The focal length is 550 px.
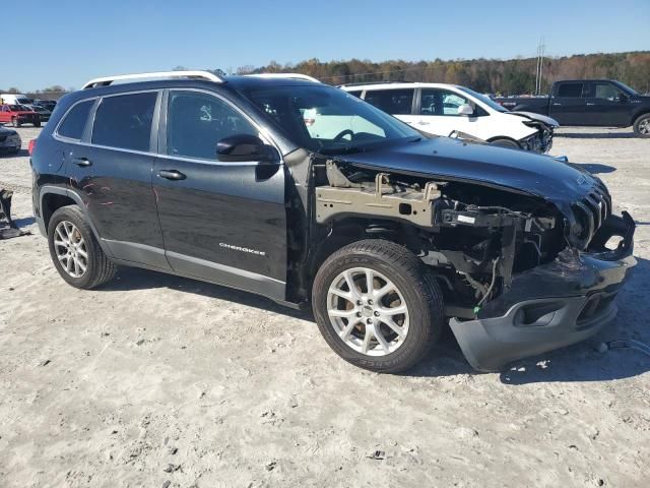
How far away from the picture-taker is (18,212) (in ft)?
29.2

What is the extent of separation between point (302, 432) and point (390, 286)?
3.23ft

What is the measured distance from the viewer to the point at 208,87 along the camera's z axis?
4066mm

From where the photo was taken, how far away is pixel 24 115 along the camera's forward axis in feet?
107

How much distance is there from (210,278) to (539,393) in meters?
2.43

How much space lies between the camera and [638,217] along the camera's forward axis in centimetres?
704

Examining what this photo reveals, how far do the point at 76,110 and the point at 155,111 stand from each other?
1144 millimetres

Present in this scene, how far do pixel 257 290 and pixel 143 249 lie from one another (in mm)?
1191

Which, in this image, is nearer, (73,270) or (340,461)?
(340,461)

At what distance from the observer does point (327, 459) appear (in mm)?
2770

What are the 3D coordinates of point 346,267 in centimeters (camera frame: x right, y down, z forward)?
(14, 15, 345)

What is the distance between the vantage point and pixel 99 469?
109 inches

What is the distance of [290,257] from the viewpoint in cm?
376

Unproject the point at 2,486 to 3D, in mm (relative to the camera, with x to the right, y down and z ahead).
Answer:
(-1564, 1175, 2686)

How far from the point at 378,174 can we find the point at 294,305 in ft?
3.67

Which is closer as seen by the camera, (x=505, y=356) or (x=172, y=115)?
(x=505, y=356)

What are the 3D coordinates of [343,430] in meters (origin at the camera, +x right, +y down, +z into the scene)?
(0.10, 1.00, 2.98)

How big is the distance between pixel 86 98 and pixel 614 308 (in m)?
4.58

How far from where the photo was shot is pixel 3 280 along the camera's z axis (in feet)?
18.5

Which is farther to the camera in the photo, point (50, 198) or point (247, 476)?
point (50, 198)

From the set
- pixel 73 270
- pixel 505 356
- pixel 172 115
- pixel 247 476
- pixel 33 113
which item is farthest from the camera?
pixel 33 113

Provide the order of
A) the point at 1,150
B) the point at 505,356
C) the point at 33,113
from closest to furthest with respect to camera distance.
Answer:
the point at 505,356, the point at 1,150, the point at 33,113

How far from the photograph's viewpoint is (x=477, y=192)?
3373 mm
